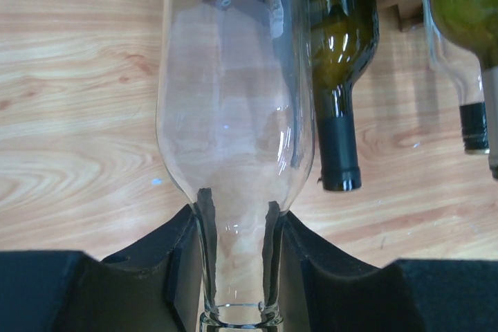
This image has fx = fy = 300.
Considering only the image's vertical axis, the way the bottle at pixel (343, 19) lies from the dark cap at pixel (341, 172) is up.
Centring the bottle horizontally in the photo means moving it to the left.
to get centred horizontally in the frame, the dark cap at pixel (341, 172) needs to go left.
